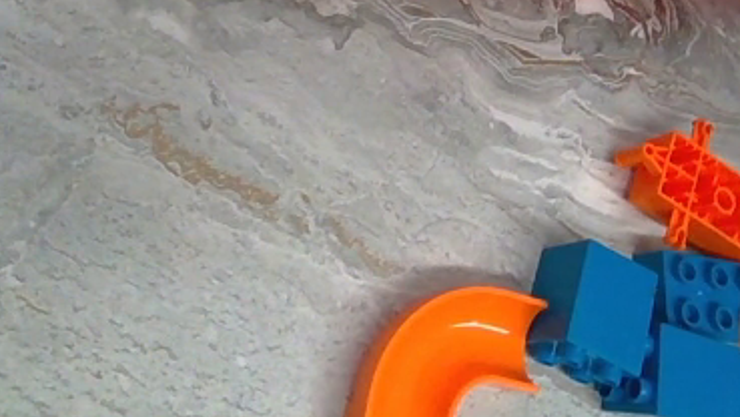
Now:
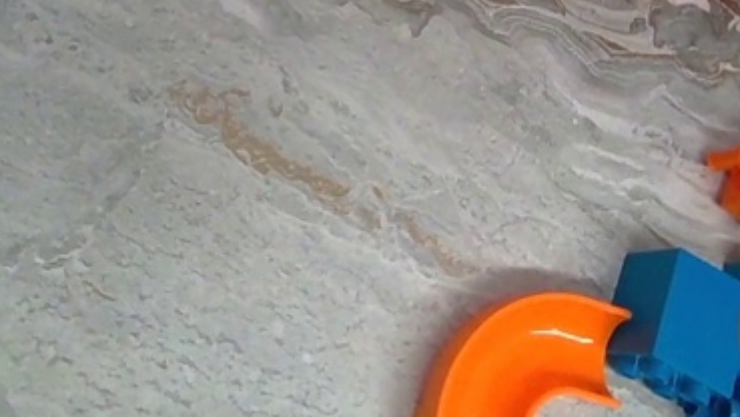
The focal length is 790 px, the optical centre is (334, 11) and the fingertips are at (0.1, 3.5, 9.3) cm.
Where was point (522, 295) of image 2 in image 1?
[444, 291]
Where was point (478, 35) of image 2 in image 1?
[398, 46]
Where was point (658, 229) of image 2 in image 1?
[572, 224]
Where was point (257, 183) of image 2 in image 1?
[188, 193]
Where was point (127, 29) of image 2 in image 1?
[57, 47]
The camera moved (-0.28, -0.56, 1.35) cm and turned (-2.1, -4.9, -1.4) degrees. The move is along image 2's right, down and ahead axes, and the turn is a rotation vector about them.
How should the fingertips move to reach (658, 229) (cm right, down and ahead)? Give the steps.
Match in image 1: (572, 224)
Lens distortion: small
Without the rotation = (572, 224) rotated by (2.1, 4.9, 1.4) degrees = (640, 206)
Shift in y = 206 − 229 = -23 px
Pixels from centre = 206 − 11 = 195 px
Depth = (focal length × move down − pixels from centre × move ahead) ÷ shift = (790 × (-0.56) − 195 × 1.35) ÷ (-23) = (-442.4 − 263.25) ÷ (-23) = -705.65 ÷ (-23) = 30.7 cm
Right of the camera ≈ 12.7 cm
Down from the camera ≈ 8.6 cm
From the fingertips = (right, down, depth) − fingertips = (12.7, 8.6, 30.7) − (0.1, 3.5, 9.3) = (12.6, 5.1, 21.4) cm
Between the fingers? no
